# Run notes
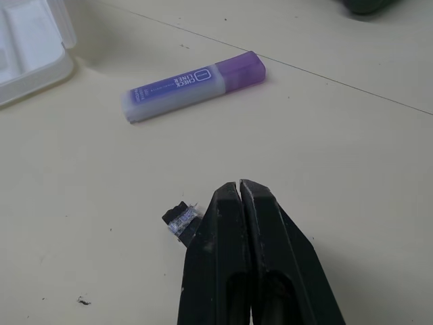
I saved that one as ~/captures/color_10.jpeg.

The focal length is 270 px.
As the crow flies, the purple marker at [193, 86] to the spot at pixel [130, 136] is 63 mm.
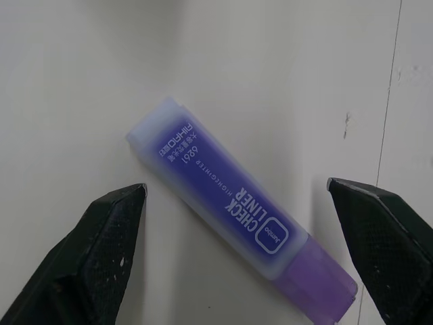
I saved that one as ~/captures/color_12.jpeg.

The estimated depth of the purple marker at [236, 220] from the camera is 100 mm.
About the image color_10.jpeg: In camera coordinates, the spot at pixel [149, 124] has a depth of 217 mm.
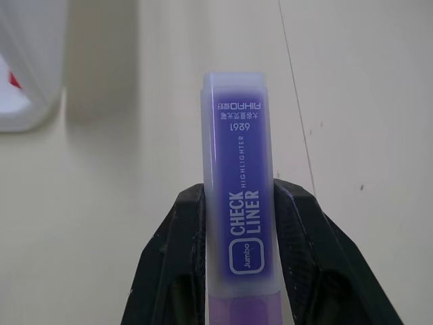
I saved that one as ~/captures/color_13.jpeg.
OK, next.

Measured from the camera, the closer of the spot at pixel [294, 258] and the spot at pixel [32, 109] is the spot at pixel [294, 258].
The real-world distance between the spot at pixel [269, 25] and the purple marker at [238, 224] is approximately 205 mm.
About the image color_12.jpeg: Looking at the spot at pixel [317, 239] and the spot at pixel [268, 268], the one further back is the spot at pixel [317, 239].
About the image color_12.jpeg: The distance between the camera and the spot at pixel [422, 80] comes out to 164 mm.
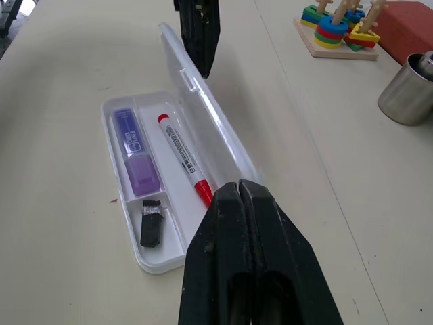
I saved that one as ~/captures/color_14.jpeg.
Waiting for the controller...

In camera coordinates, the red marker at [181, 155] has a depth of 286 mm.
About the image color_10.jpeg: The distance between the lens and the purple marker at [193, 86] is 205 mm.
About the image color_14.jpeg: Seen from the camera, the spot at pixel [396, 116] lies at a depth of 389 mm.
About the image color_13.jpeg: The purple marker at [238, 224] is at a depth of 84 mm.
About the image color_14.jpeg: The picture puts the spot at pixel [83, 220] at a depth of 239 mm.
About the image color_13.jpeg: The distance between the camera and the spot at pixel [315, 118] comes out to 210 mm.
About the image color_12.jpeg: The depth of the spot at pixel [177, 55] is 113 mm.
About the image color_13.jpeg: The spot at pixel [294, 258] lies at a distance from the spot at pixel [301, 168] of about 134 mm.
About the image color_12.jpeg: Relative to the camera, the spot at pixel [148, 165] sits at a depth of 101 mm.
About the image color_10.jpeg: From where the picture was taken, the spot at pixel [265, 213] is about 72 mm away.
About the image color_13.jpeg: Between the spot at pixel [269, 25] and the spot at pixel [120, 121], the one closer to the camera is the spot at pixel [120, 121].
